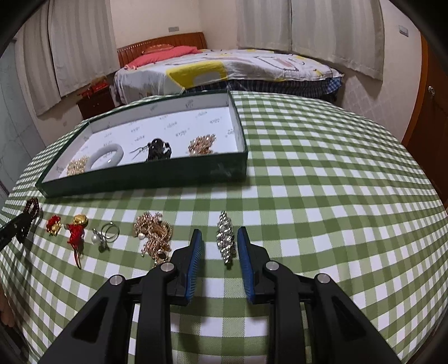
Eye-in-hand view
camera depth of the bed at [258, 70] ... 0.587 m
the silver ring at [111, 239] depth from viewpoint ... 0.134 m
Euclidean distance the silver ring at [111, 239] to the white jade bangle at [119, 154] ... 0.135 m
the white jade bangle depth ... 0.215 m
